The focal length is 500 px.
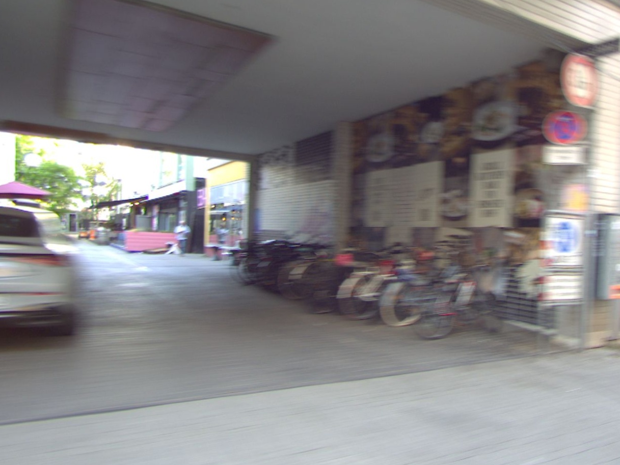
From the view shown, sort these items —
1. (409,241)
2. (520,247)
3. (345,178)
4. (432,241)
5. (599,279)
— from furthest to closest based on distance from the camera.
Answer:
(345,178)
(409,241)
(432,241)
(520,247)
(599,279)

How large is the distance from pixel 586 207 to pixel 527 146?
5.42 feet

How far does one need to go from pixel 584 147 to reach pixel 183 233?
21798 mm

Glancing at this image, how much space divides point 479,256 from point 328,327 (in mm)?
2994

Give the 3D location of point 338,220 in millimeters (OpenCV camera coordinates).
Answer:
(704, -284, 12192)

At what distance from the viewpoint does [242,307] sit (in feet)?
27.7

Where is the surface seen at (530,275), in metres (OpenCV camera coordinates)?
(3.30, 0.61, 7.24)

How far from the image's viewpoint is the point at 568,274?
6.00 meters

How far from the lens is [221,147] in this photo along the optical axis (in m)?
17.4

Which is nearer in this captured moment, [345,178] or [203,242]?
[345,178]

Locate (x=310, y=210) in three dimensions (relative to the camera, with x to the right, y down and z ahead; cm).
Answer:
(3, -58, 1401)

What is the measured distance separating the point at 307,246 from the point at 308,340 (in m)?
5.82

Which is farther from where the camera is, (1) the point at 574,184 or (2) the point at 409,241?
(2) the point at 409,241

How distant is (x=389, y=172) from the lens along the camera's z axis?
1057 centimetres

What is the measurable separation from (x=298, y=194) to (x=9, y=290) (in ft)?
33.5

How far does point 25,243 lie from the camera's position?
512 centimetres

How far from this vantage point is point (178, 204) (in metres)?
30.5

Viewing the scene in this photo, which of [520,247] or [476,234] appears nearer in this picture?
[520,247]

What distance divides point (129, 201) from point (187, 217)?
22.3 meters

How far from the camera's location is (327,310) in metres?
7.85

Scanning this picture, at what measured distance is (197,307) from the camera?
8.43 meters

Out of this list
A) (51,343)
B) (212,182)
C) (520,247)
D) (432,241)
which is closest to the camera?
(51,343)

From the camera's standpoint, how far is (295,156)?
1498 centimetres
